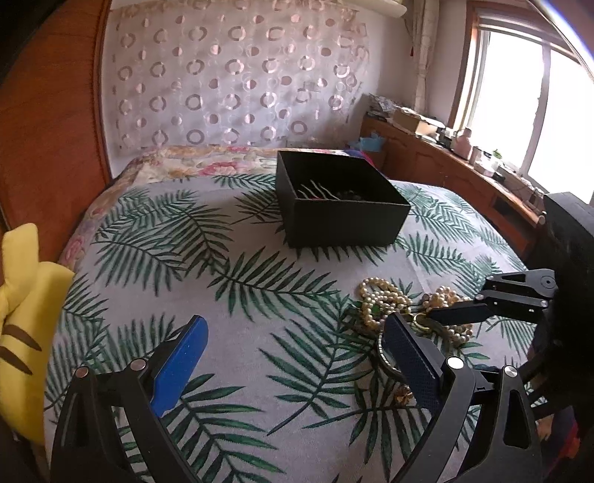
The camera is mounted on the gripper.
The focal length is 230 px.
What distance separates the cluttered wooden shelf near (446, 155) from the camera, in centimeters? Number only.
119.3
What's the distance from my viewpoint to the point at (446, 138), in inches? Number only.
55.6
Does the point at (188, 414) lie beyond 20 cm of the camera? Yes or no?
No
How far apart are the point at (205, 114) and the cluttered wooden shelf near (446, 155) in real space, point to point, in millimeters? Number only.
1880
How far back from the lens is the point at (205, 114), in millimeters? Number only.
1565
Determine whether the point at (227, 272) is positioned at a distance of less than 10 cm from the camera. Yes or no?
No
